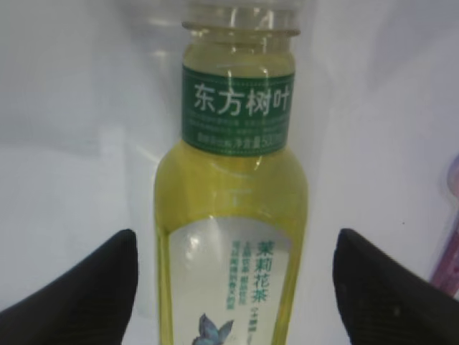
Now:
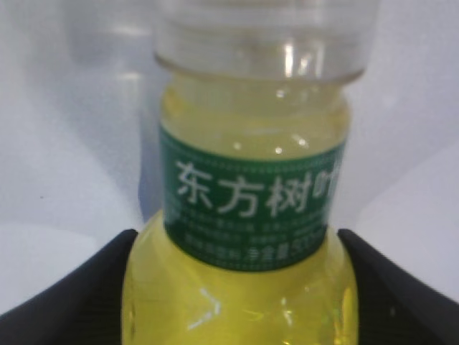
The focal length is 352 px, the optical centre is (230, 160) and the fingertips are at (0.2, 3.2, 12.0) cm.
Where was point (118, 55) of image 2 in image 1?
[154, 38]
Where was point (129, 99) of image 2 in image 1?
[159, 70]
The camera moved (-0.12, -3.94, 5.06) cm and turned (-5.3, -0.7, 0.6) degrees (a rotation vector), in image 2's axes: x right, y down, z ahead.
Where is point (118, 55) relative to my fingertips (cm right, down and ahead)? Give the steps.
In image 1: (154, 38)
Lens distortion: small
With the camera's turn undone = (154, 38) rotated by (5.3, 0.7, -0.6) degrees = (154, 1)
Shift in y = 1 − 55 = -54 px
Pixels from centre = 1 − 160 = -159 px
Depth = (focal length × move down − pixels from centre × move ahead) ÷ shift = (352 × (-3.94) − (-159) × 5.06) ÷ (-54) = (-1386.88 − (-804.54)) ÷ (-54) = -582.34 ÷ (-54) = 10.8 cm
Right of the camera = (x − centre x) × depth ÷ focal length = (118 − 230) × 10.8 ÷ 352 = -3.4 cm
Down from the camera = (y − centre y) × depth ÷ focal length = (55 − 160) × 10.8 ÷ 352 = -3.2 cm
From the fingertips = (right, down, depth) − fingertips = (-3.4, -3.2, 10.8) − (0.2, 3.2, 12.0) = (-3.6, -6.4, -1.2) cm
Between the fingers? no
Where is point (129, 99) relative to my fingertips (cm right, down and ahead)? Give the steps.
In image 1: (159, 70)
Lens distortion: small
With the camera's turn undone = (159, 70) rotated by (5.3, 0.7, -0.6) degrees = (160, 35)
Shift in y = 35 − 99 = -64 px
Pixels from centre = 35 − 160 = -125 px
Depth = (focal length × move down − pixels from centre × move ahead) ÷ shift = (352 × (-3.94) − (-125) × 5.06) ÷ (-64) = (-1386.88 − (-632.5)) ÷ (-64) = -754.38 ÷ (-64) = 11.8 cm
Right of the camera = (x − centre x) × depth ÷ focal length = (129 − 230) × 11.8 ÷ 352 = -3.4 cm
Down from the camera = (y − centre y) × depth ÷ focal length = (99 − 160) × 11.8 ÷ 352 = -2.0 cm
From the fingertips = (right, down, depth) − fingertips = (-3.4, -2.0, 11.8) − (0.2, 3.2, 12.0) = (-3.6, -5.2, -0.2) cm
Between the fingers? no
